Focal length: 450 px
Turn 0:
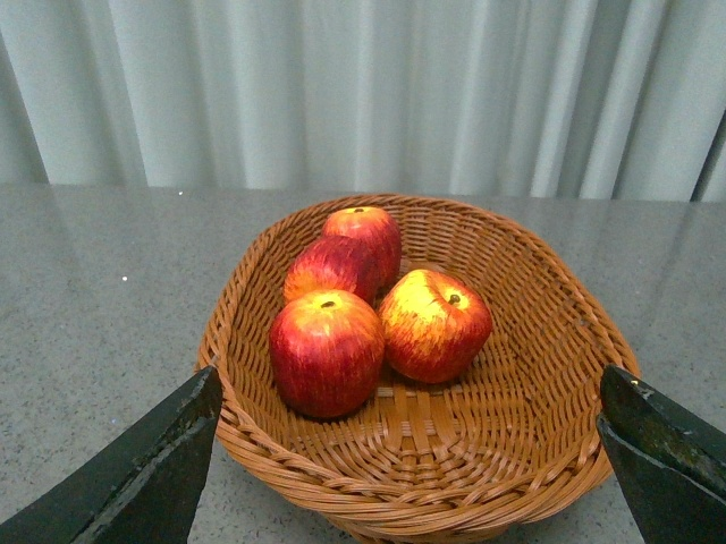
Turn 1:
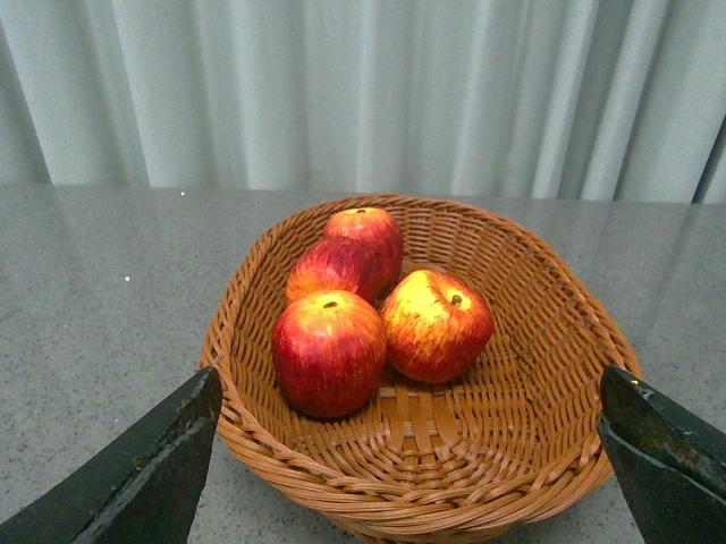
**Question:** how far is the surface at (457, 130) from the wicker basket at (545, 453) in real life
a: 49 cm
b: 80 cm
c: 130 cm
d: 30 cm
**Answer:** a

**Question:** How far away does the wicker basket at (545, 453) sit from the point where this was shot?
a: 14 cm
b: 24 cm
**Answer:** b

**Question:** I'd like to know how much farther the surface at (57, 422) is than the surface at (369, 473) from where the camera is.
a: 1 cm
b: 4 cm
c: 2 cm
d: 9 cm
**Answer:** b

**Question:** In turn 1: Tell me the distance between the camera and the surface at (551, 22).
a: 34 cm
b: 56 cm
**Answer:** b

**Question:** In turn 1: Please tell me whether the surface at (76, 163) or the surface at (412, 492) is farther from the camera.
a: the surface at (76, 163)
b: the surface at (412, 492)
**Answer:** a

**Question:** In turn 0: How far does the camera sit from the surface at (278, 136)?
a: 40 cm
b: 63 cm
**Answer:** b

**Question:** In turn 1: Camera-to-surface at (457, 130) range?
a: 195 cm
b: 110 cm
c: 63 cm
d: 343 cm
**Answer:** c

